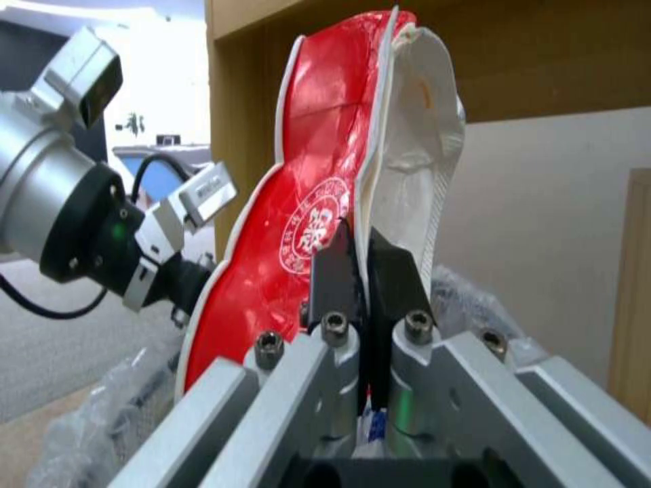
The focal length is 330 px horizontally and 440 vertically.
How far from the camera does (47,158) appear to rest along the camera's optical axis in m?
0.190

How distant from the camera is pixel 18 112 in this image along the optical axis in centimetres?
19.2

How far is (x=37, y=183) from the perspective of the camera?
185 millimetres

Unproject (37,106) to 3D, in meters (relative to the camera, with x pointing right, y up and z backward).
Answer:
(-0.175, 0.063, -0.198)

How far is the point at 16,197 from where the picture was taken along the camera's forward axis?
184mm

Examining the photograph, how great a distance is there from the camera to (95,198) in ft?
0.641

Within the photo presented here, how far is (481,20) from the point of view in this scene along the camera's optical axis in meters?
0.572

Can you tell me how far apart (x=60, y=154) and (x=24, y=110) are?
0.087 ft

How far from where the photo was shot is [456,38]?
60.2 centimetres

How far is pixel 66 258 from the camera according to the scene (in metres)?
0.195

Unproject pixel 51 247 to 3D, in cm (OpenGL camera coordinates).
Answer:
(-16.0, -0.1, -19.0)

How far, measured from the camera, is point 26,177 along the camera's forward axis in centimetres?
18.4

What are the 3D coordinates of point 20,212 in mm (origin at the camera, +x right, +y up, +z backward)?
(-173, 14, -185)

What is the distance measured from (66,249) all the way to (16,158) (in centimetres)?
4.4
